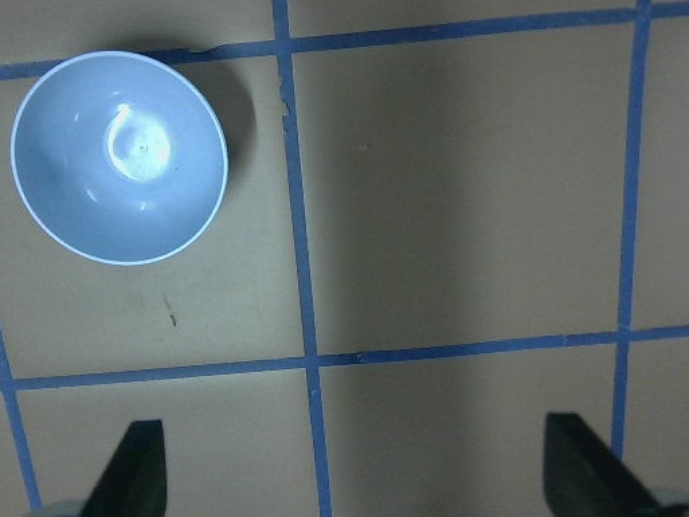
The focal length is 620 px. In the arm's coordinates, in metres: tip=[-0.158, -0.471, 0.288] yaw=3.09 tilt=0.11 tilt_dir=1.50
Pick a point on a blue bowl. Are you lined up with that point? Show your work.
Blue bowl: pixel (120, 147)
Where the gripper would land: (321, 194)
Offset right in the image ~ -0.140 m
Offset up in the image ~ 0.039 m
Image right, in the arm's axes = (cos(yaw), sin(yaw)) = (cos(3.09), sin(3.09)) = (-0.999, 0.052)
Image up, in the arm's axes = (-sin(yaw), cos(yaw)) = (-0.052, -0.999)
Move = offset right * image right + offset up * image up = -0.140 * (-0.999, 0.052) + 0.039 * (-0.052, -0.999) = (0.138, -0.046) m
New position = tip + move = (-0.158, -0.471) + (0.138, -0.046) = (-0.020, -0.517) m
Length of the move = sqrt(0.138**2 + (-0.046)**2) = 0.145 m
Lined up (within 0.02 m)? 0.145 >= 0.02, so no
